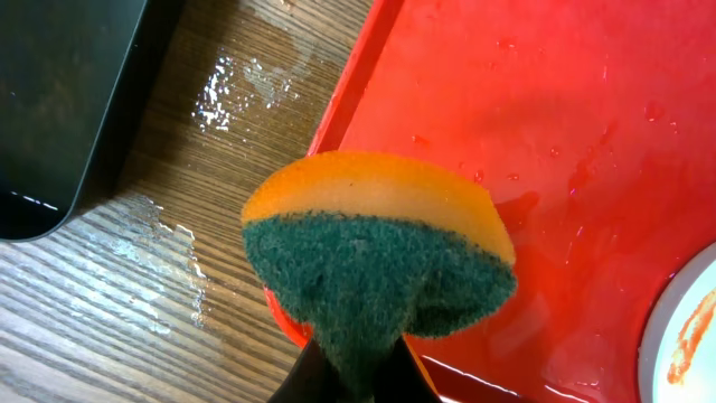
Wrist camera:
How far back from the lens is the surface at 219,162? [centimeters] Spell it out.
Nineteen centimetres.
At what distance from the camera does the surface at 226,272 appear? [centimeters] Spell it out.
Twenty centimetres.
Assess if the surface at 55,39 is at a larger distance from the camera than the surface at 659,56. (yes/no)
No.
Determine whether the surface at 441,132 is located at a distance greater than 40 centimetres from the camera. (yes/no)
No.
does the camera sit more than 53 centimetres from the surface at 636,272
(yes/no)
No.
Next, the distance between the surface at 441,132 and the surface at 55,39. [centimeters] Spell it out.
Twenty centimetres.
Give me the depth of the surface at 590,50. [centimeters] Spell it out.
Twenty centimetres.
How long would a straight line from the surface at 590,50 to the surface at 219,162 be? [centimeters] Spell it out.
Twenty-one centimetres.
